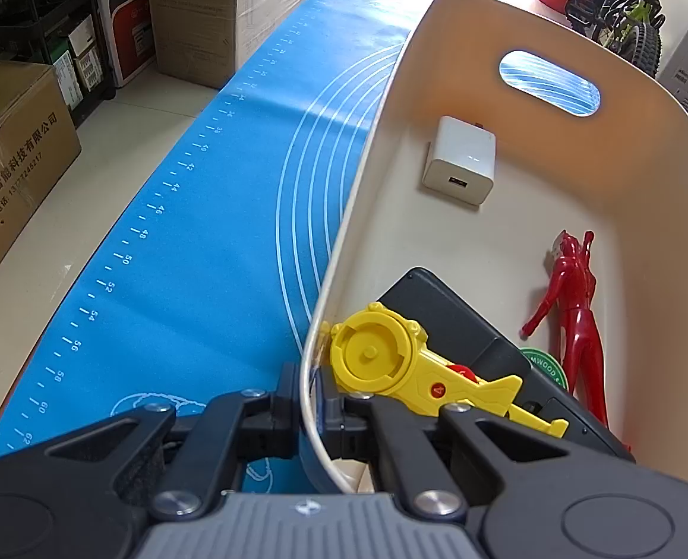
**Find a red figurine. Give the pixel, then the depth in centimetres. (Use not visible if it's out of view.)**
(577, 318), 25 cm

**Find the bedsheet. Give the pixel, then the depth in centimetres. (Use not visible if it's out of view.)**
not visible

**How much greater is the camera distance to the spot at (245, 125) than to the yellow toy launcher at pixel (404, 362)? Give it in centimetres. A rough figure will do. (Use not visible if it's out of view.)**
12 cm

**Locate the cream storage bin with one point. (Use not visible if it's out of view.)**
(665, 189)

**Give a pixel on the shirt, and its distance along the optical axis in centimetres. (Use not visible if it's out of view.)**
not visible

